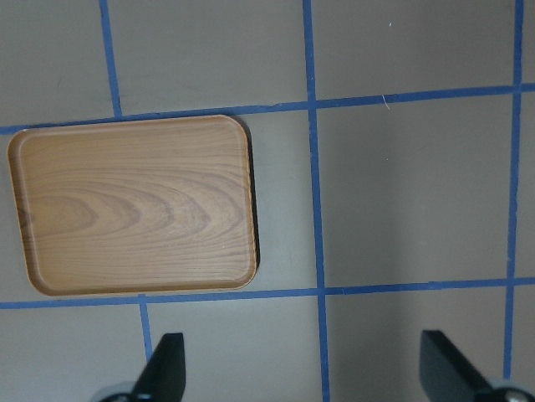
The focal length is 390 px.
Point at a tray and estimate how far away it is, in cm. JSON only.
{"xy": [132, 205], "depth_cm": 49.7}
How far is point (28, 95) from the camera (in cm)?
48.1
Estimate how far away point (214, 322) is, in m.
0.519
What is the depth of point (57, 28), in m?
0.466
